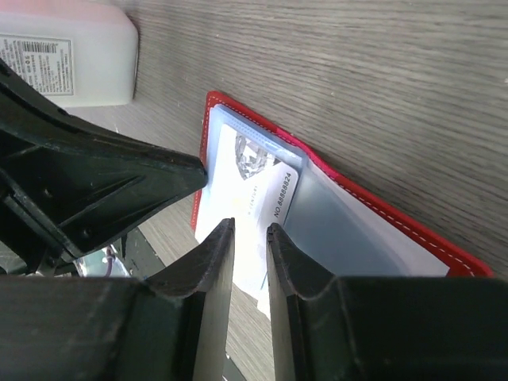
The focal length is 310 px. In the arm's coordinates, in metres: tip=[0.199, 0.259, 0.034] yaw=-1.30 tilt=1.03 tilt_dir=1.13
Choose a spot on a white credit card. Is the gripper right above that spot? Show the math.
White credit card: pixel (251, 186)
Where the gripper would land: (280, 218)
Gap right in the picture ≈ -0.013 m
Gap up in the picture ≈ 0.015 m
Picture right, in the arm's axes = (cos(yaw), sin(yaw)) = (cos(-1.30), sin(-1.30)) = (0.267, -0.964)
Picture up, in the arm's axes = (-sin(yaw), cos(yaw)) = (0.964, 0.267)
Move = gap right × picture right + gap up × picture up = -0.013 × (0.267, -0.964) + 0.015 × (0.964, 0.267) = (0.011, 0.017) m
Goal = tip + move = (0.199, 0.259) + (0.011, 0.017) = (0.210, 0.276) m
Distance to move = √(0.011² + 0.017²) = 0.02025 m
Lined up (within 0.02 m)? 0.02025 ≥ 0.02, so no
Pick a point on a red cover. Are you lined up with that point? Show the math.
Red cover: pixel (463, 265)
Where the gripper would land: (280, 218)
Gap right in the picture ≈ 0.084 m
Gap up in the picture ≈ 0.010 m, ignoring height (the point only appears below the landing spot because of the viewpoint)
Picture right, in the arm's axes = (cos(yaw), sin(yaw)) = (cos(-1.30), sin(-1.30)) = (0.267, -0.964)
Picture up, in the arm's axes = (-sin(yaw), cos(yaw)) = (0.964, 0.267)
Move = gap right × picture right + gap up × picture up = 0.084 × (0.267, -0.964) + 0.010 × (0.964, 0.267) = (0.032, -0.078) m
Goal = tip + move = (0.199, 0.259) + (0.032, -0.078) = (0.231, 0.181) m
Distance to move = √(0.032² + (-0.078)²) = 0.084 m
Lined up (within 0.02 m)? 0.084 ≥ 0.02, so no
